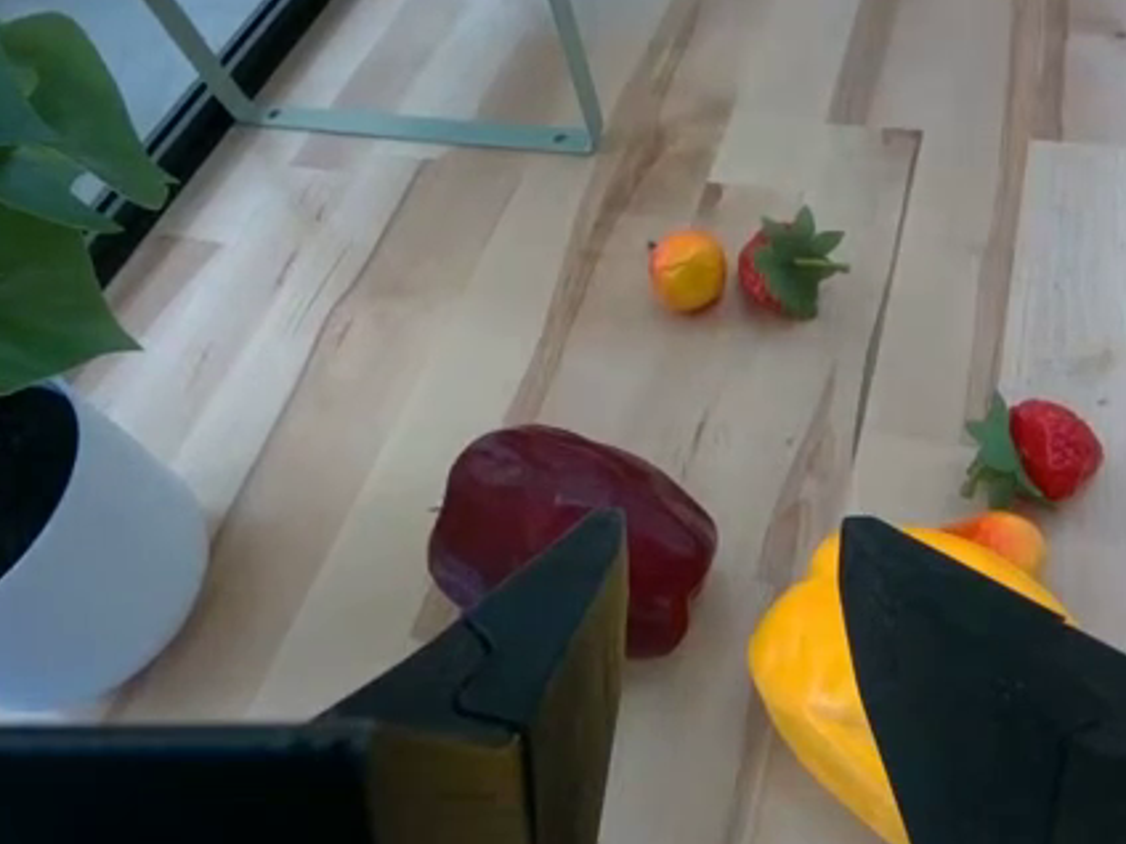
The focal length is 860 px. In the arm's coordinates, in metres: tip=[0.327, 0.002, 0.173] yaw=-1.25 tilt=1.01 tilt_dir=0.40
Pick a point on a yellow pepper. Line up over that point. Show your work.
Yellow pepper: at (798, 646)
Where the gripper would land: (763, 822)
Offset right in the picture ~ 0.011 m
Offset up in the picture ~ 0.028 m
Picture right, in the arm's axes = (cos(yaw), sin(yaw)) = (cos(-1.25), sin(-1.25)) = (0.315, -0.949)
Picture up, in the arm's axes = (-sin(yaw), cos(yaw)) = (0.949, 0.315)
Move = offset right * picture right + offset up * picture up = 0.011 * (0.315, -0.949) + 0.028 * (0.949, 0.315) = (0.030, -0.002) m
Goal = tip + move = (0.327, 0.002) + (0.030, -0.002) = (0.357, 0.000) m
Length of the move = sqrt(0.030**2 + (-0.002)**2) = 0.030 m
Lined up before moving (within 0.02 m)? 0.030 >= 0.02, so no
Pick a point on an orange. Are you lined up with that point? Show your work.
Orange: at (686, 258)
Where the gripper would land: (763, 822)
Offset right in the picture ~ -0.015 m
Offset up in the picture ~ 0.188 m
Picture right, in the arm's axes = (cos(yaw), sin(yaw)) = (cos(-1.25), sin(-1.25)) = (0.315, -0.949)
Picture up, in the arm's axes = (-sin(yaw), cos(yaw)) = (0.949, 0.315)
Move = offset right * picture right + offset up * picture up = -0.015 * (0.315, -0.949) + 0.188 * (0.949, 0.315) = (0.174, 0.073) m
Goal = tip + move = (0.327, 0.002) + (0.174, 0.073) = (0.501, 0.075) m
Length of the move = sqrt(0.174**2 + 0.073**2) = 0.189 m
Lined up (within 0.02 m)? 0.189 >= 0.02, so no
